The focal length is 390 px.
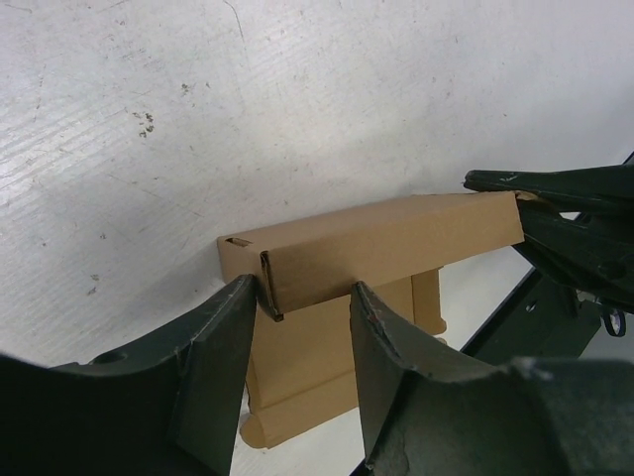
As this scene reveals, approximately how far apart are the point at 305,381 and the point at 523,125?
0.930ft

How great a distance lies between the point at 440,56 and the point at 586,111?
22.0 centimetres

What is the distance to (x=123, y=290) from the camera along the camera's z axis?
185mm

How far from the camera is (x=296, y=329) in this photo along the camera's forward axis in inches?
9.29

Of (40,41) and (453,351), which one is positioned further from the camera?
(40,41)

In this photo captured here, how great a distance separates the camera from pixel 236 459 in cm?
22.8

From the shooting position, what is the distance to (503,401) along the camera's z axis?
35 millimetres

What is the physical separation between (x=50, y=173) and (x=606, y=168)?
246 millimetres

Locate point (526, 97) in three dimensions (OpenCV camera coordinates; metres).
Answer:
(0.184, -0.126, 0.336)

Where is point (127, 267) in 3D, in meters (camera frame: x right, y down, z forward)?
(-0.090, 0.012, 0.185)

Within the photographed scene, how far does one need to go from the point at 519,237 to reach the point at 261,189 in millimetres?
134

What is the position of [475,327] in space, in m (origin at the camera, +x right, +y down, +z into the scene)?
(0.140, 0.074, 0.336)

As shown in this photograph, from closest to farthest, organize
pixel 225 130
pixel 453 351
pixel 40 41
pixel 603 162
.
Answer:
pixel 453 351
pixel 40 41
pixel 225 130
pixel 603 162

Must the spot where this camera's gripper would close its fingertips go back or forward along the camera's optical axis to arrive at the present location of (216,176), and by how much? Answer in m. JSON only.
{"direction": "forward", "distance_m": 0.054}

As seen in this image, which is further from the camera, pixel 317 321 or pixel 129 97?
pixel 317 321

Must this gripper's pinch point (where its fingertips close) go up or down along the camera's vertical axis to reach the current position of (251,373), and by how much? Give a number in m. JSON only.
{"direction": "down", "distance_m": 0.058}

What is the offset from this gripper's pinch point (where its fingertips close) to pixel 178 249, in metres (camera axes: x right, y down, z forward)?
(-0.064, -0.014, 0.048)

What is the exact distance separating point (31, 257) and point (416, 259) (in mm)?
163

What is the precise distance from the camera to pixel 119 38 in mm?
173

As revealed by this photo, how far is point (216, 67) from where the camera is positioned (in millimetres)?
197

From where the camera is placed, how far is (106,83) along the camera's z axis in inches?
6.79

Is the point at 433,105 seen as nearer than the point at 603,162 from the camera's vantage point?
Yes

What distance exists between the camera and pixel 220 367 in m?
0.10

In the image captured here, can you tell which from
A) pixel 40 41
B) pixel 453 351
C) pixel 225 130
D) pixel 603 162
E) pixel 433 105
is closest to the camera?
pixel 453 351

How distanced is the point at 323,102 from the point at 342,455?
0.777 feet

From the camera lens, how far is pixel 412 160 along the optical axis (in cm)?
27.4

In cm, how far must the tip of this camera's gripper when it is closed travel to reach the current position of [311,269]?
1.1
